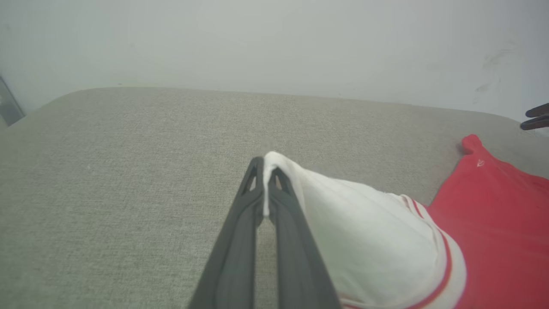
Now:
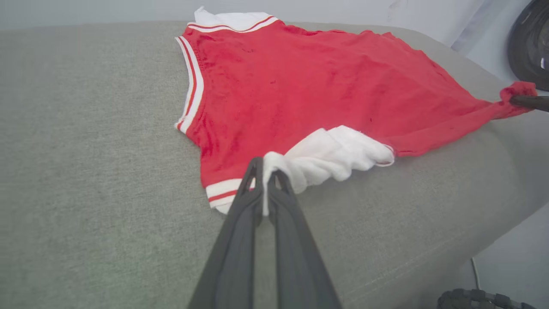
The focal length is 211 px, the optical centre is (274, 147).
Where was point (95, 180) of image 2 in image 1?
[170, 280]
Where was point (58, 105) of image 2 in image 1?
[152, 178]
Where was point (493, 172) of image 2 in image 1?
out of view
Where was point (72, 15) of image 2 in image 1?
[175, 75]
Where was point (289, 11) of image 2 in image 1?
[364, 87]
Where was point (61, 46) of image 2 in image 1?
[164, 111]
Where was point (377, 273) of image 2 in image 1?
out of view
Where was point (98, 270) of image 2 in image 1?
out of view
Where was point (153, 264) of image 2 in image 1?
out of view
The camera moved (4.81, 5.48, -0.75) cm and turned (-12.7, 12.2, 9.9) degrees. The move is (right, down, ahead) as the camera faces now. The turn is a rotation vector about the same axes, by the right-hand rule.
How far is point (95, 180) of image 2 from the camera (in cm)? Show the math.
Same point in image 1: (170, 280)
Lens distortion: too large to triangulate
Depth by eye ≈ 16.3 cm
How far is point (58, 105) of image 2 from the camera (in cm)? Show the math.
Same point in image 1: (152, 178)
Lens distortion: too large to triangulate
Depth by eye ≈ 20.2 cm
